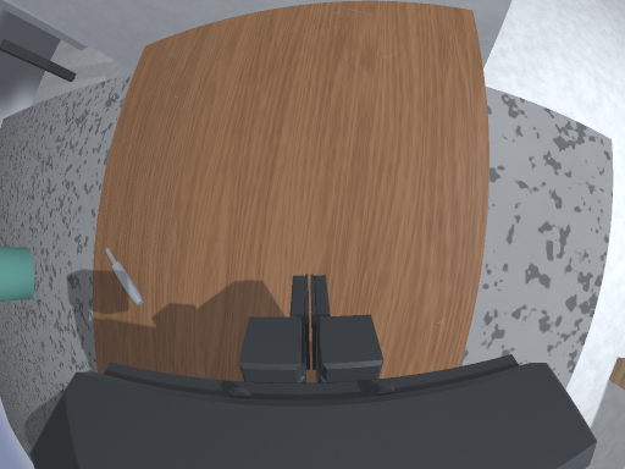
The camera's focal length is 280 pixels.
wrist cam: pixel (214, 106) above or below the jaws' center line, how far 7.8cm up.
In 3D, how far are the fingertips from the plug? 14.2cm.
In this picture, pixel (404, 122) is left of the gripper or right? Right.
